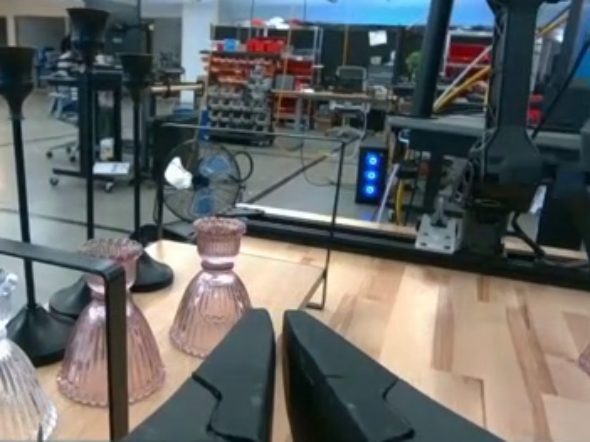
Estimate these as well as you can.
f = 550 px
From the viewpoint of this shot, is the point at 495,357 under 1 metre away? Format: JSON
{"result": true}
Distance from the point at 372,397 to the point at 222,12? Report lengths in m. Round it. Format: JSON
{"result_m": 4.3}
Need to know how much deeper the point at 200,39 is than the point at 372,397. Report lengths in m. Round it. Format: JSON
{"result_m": 4.0}
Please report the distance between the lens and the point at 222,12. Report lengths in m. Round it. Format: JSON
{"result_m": 4.1}
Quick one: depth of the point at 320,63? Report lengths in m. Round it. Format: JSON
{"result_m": 3.9}
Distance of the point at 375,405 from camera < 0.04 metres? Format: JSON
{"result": false}
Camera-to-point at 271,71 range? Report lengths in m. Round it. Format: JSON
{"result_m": 3.8}
